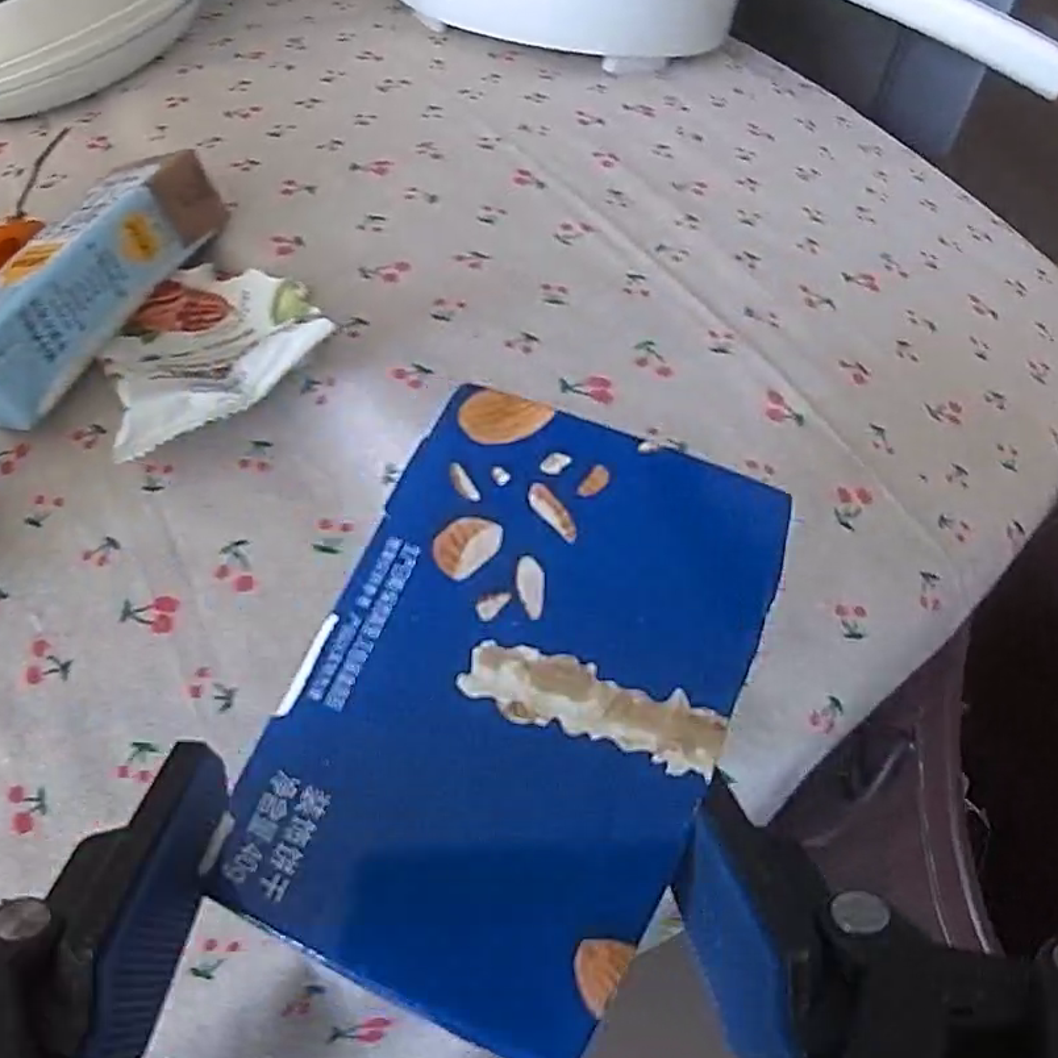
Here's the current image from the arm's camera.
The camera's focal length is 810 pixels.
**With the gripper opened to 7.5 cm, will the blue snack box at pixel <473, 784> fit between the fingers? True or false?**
true

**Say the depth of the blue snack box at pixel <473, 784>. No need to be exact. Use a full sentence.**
The distance between the camera and the blue snack box at pixel <473, 784> comes out to 10 cm.

